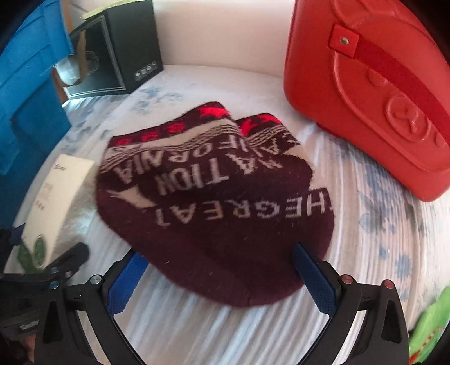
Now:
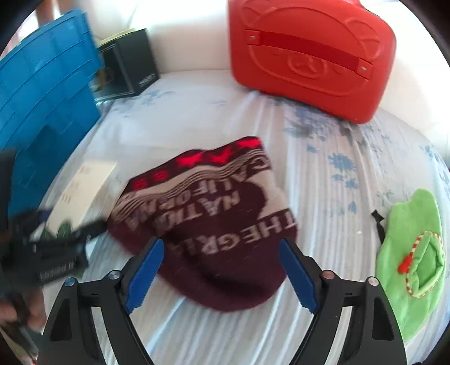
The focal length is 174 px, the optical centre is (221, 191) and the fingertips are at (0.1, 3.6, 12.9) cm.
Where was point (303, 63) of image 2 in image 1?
[405, 115]
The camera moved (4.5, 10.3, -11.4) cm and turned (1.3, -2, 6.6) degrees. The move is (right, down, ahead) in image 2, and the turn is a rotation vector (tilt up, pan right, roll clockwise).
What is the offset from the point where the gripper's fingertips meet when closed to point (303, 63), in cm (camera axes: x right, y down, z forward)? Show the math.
In image 1: (405, 115)
Lens distortion: too large to triangulate
Depth by eye: about 18.7 cm
Right of the camera: about 12.4 cm
Down from the camera: about -19.4 cm
From the fingertips = (right, down, depth) - fingertips = (12.4, -19.4, 18.7) - (0.1, 3.6, 12.9) = (12.3, -23.0, 5.8) cm
Would the fingertips close on that exact spot? no
